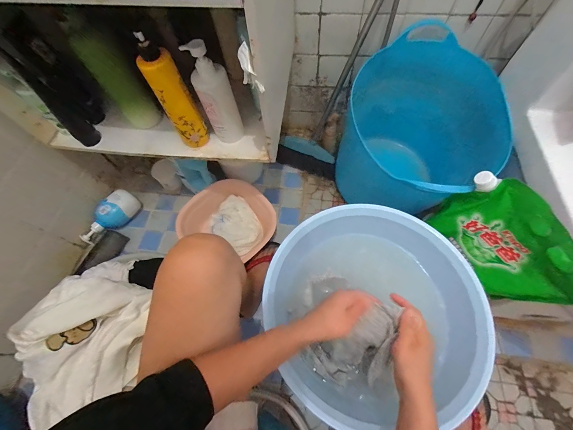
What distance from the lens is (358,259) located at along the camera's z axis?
580 millimetres

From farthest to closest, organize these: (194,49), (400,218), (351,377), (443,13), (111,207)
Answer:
1. (111,207)
2. (443,13)
3. (400,218)
4. (351,377)
5. (194,49)

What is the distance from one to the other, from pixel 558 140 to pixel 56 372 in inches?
41.41

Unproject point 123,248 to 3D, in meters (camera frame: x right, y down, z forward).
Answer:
(-0.532, 0.109, 0.821)

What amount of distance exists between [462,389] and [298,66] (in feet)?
2.981

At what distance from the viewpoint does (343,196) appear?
0.903m

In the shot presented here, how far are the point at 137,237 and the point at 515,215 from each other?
3.253ft

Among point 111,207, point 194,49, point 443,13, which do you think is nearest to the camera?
point 194,49

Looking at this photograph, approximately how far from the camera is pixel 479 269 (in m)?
0.570

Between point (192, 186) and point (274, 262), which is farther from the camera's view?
point (192, 186)

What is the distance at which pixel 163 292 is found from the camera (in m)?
0.345

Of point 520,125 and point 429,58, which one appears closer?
point 520,125

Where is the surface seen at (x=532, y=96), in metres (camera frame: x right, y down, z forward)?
(0.518, -0.249, 0.528)

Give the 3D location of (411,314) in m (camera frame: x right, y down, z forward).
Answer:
(0.187, 0.150, 0.377)

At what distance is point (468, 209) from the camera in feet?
1.774

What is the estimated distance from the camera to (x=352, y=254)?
58.1 cm

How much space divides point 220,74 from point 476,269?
2.262ft

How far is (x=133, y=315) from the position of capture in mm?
496

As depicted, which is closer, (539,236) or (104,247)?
(539,236)

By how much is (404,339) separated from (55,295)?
0.683 m

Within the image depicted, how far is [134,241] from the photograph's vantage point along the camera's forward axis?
82.5cm

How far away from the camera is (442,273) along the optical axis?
53.6 cm

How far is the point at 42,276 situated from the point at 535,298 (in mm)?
1157
